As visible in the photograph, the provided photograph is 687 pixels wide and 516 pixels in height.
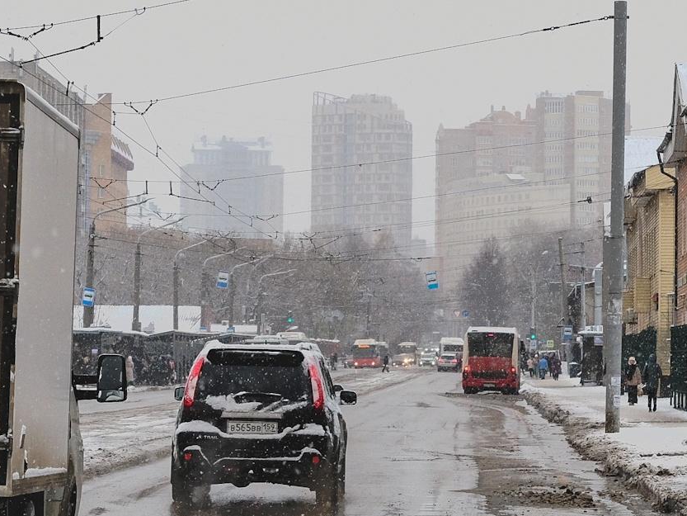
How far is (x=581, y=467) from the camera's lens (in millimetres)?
27161

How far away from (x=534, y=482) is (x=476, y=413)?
26485 mm

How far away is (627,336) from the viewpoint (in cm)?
6733

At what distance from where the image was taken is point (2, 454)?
382 inches

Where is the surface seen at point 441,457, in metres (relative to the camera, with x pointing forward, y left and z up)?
(28.95, -1.57, -3.19)

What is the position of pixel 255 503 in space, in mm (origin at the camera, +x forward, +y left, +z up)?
(20145, 983, -2730)

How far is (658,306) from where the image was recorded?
212ft

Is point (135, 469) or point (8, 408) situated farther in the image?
point (135, 469)

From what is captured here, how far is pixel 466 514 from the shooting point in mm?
18924

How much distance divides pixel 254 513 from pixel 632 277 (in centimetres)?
5701

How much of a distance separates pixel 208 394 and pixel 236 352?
54 centimetres

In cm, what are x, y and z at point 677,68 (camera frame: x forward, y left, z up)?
(5016, -917, 518)

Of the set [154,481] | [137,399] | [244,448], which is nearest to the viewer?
[244,448]

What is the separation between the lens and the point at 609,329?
36136 millimetres

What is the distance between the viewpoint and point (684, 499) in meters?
19.5

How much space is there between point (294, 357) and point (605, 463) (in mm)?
9249

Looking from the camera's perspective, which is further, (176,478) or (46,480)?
(176,478)

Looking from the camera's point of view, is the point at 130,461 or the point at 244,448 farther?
the point at 130,461

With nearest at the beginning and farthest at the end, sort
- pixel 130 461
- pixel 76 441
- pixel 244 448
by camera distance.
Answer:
pixel 76 441 < pixel 244 448 < pixel 130 461

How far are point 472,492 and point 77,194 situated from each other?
10.9 metres

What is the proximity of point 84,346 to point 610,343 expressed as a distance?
39762mm

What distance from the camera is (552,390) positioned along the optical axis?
7548 centimetres

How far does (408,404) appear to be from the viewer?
2217 inches
